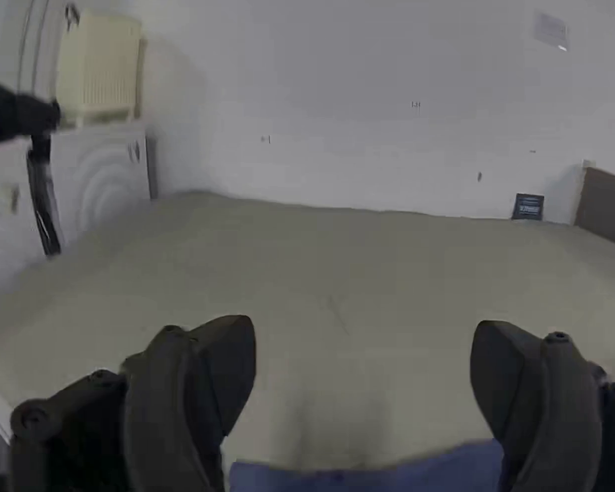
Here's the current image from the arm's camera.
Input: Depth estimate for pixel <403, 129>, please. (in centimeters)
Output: 107 centimeters
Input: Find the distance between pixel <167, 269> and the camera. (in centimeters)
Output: 67 centimeters
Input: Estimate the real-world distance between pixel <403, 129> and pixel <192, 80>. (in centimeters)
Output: 102 centimeters
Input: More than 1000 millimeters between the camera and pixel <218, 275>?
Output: no
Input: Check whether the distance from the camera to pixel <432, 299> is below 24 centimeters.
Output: no
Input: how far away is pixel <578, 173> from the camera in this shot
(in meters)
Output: 0.95 meters
